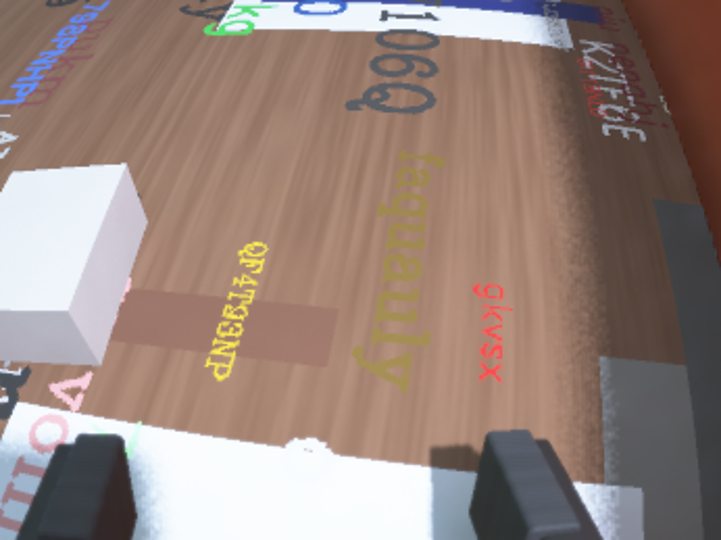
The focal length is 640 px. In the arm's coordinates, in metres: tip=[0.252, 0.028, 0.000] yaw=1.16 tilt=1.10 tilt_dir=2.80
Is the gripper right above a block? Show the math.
Block: at (51, 265)
Where the gripper would land if it went straight down: (313, 513)
Gap right in the image: about -0.062 m
Gap up in the image: about 0.056 m
Image right, in the arm's axes = (cos(yaw), sin(yaw)) = (cos(1.16), sin(1.16)) = (0.399, 0.917)
Image up, in the arm's axes = (-sin(yaw), cos(yaw)) = (-0.917, 0.399)
Move = gap right * image right + gap up * image up = -0.062 * (0.399, 0.917) + 0.056 * (-0.917, 0.399) = (-0.076, -0.035) m
Goal = tip + move = (0.252, 0.028) + (-0.076, -0.035) = (0.176, -0.007) m
Distance to move = sqrt((-0.076)^2 + (-0.035)^2) = 0.084 m
Lined up (within 0.02 m)? 0.084 >= 0.02, so no
